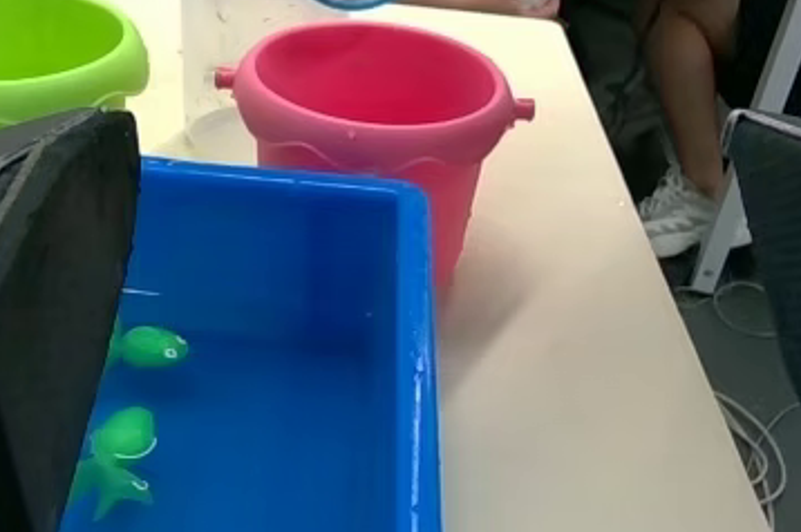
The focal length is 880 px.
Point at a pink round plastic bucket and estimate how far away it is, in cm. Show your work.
Position in the image: (365, 99)
Opposite edges: (269, 38), (475, 180)
Size in pixels = √((475 − 269)² + (180 − 38)²) = 250 px
Actual size ≈ 10.5 cm
Distance = focal length × actual size ÷ size in pixels = 880 × 10.5 ÷ 250 = 37.0 cm
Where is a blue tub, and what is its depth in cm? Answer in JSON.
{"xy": [291, 470], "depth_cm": 27.0}
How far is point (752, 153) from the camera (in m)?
0.095
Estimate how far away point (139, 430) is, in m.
0.265
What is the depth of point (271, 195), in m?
0.298
